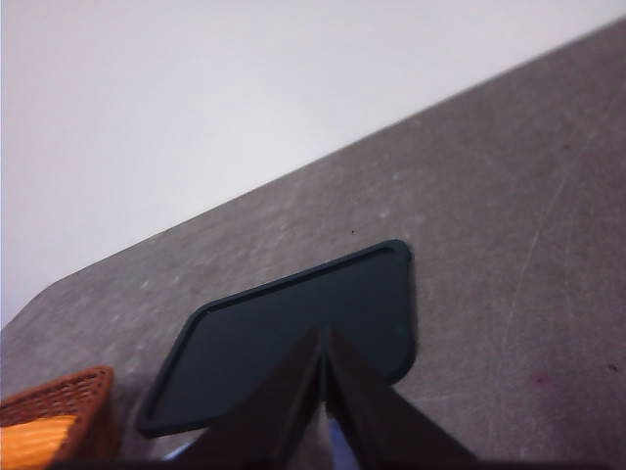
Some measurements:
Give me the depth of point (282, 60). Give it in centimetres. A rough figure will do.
I'd say 67 centimetres.
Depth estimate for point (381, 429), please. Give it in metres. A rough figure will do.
Point (381, 429) sits about 0.07 metres away.
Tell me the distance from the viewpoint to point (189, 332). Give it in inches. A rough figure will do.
Approximately 19 inches.
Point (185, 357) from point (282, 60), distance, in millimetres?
Roughly 456 millimetres in a straight line.
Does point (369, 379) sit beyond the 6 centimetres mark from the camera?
yes
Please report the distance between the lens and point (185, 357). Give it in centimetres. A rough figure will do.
Somewhere near 44 centimetres.
